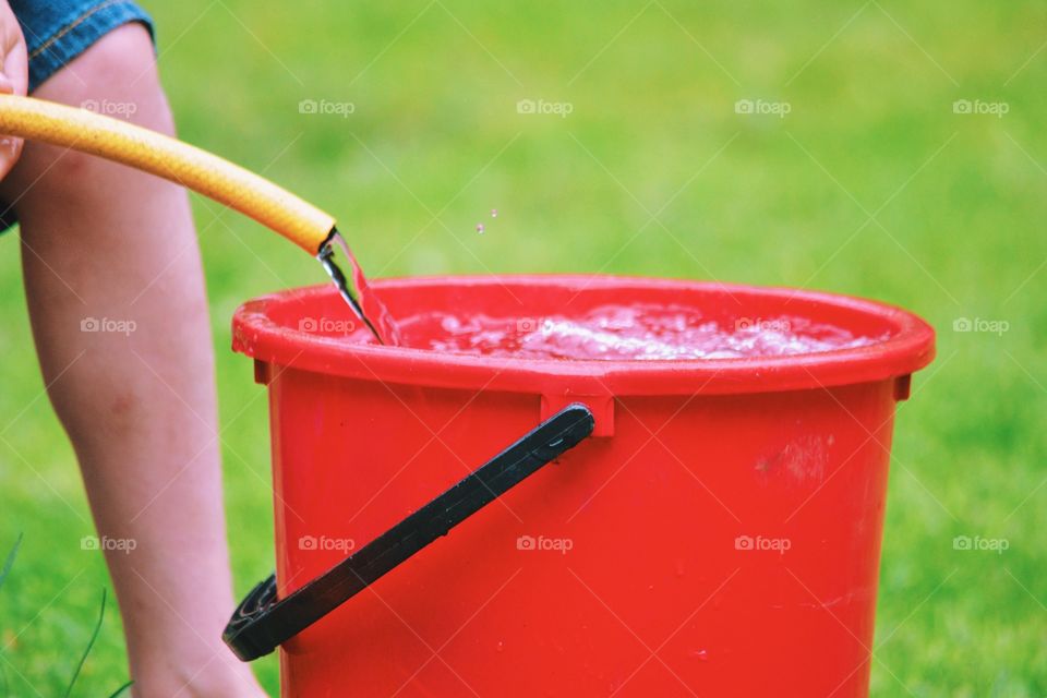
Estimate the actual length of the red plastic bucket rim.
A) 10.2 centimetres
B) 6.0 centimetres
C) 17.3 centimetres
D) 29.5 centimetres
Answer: D) 29.5 centimetres
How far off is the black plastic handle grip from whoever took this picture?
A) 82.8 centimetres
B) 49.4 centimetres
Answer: A) 82.8 centimetres
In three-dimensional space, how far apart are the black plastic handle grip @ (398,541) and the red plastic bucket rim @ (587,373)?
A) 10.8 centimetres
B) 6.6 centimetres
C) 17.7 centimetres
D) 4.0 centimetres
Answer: A) 10.8 centimetres
